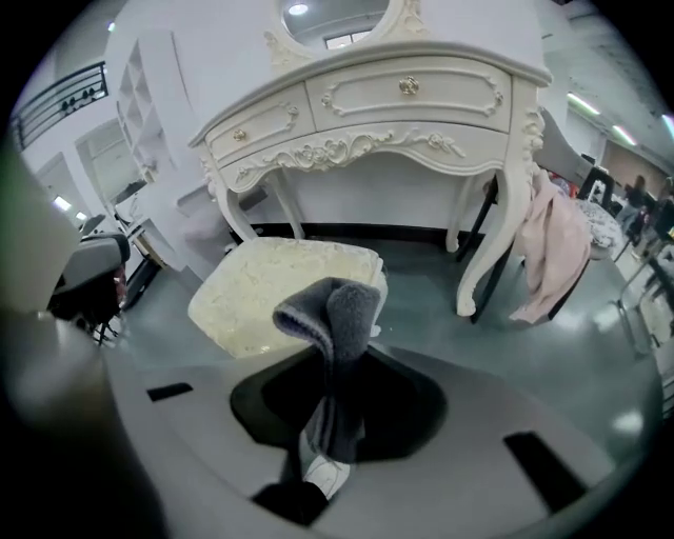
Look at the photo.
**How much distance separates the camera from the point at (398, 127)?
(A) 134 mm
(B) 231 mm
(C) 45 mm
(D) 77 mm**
B

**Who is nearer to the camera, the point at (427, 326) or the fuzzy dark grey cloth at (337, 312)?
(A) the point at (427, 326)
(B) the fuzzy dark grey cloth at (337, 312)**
B

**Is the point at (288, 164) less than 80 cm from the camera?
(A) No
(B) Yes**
B

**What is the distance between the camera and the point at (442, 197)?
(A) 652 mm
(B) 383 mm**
A

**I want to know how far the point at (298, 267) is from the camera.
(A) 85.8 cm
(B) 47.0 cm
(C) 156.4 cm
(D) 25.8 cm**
D

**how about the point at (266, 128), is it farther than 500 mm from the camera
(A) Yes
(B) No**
B

